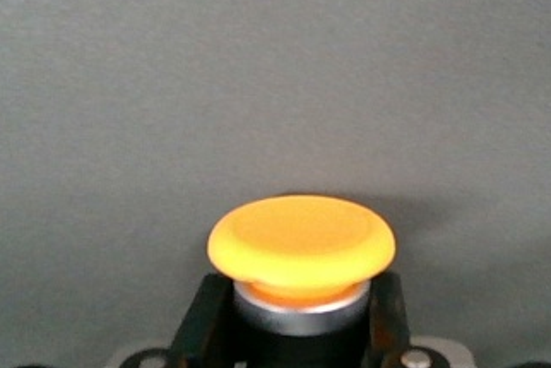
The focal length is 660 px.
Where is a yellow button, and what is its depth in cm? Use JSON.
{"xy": [300, 249], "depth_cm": 13.8}
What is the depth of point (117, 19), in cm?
15.5
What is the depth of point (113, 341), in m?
0.170
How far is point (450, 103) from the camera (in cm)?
15.8
